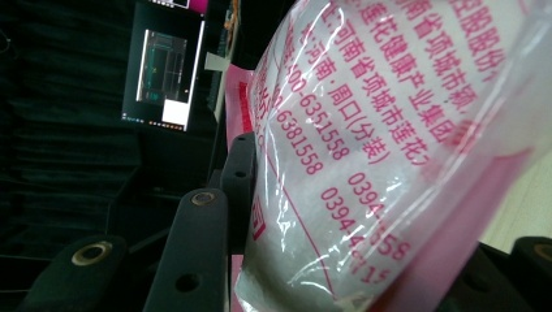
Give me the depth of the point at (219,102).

About 132.9 centimeters

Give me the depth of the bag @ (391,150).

About 6.7 centimeters

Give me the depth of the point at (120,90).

About 194.6 centimeters

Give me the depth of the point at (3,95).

About 192.3 centimeters

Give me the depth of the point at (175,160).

About 189.2 centimeters

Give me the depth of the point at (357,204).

About 6.8 centimeters

